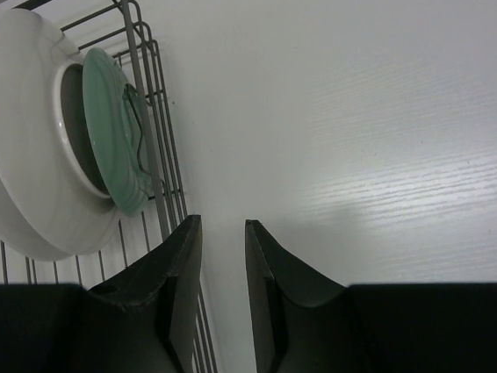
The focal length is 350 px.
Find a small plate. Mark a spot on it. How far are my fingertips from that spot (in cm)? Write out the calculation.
Where the fingertips would meet: at (220, 227), depth ≈ 14.9 cm
Small plate: at (113, 106), depth ≈ 27.2 cm
Ahead = object depth - fingertip depth = 27.2 - 14.9 = 12.3 cm
Right of the fingertips ≈ -8.6 cm
Down from the fingertips ≈ -7.7 cm
Total distance = √(ahead² + right² + down²) = √(12.3² + (-8.6)² + (-7.7)²) = 16.9 cm
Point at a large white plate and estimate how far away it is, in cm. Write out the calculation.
Location: (24, 53)
Opposite edges: (13, 10), (68, 252)
Apparent size = √((68 - 13)² + (252 - 10)²) = 248 px
Physical size ≈ 17.9 cm
Distance from the camera = focal length · physical size / apparent size = 350 · 17.9 / 248 = 25.3 cm
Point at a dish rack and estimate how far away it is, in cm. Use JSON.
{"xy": [205, 365], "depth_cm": 33.7}
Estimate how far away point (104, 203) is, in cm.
28.5
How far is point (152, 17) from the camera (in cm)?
40.4
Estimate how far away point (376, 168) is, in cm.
31.0
